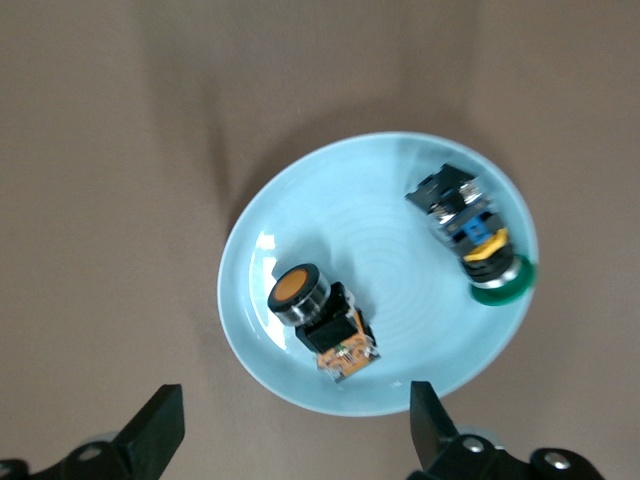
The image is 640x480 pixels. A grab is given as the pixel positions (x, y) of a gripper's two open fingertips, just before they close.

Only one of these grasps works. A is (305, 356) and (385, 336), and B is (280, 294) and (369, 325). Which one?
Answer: A

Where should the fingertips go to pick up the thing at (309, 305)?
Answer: [[284, 334], [369, 285]]

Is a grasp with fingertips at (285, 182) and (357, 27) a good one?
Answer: No

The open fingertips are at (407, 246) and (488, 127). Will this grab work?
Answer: Yes

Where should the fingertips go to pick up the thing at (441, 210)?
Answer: [[424, 260], [542, 217]]

